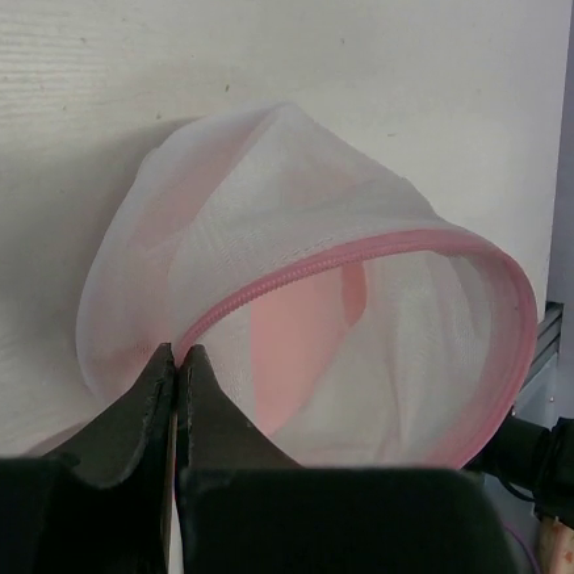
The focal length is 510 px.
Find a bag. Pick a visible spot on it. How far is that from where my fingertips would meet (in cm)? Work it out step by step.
Where the fingertips would meet: at (188, 347), depth ≈ 14.8 cm
Bag: at (364, 327), depth ≈ 23.2 cm
Forward = object depth - fingertip depth = 23.2 - 14.8 = 8.4 cm
Right of the fingertips ≈ 7.5 cm
Down from the fingertips ≈ 0.5 cm
Total distance = sqrt(forward^2 + right^2 + down^2) = sqrt(8.4^2 + 7.5^2 + 0.5^2) = 11.3 cm
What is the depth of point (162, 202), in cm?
21.2
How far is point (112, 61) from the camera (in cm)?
20.6
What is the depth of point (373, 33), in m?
0.32
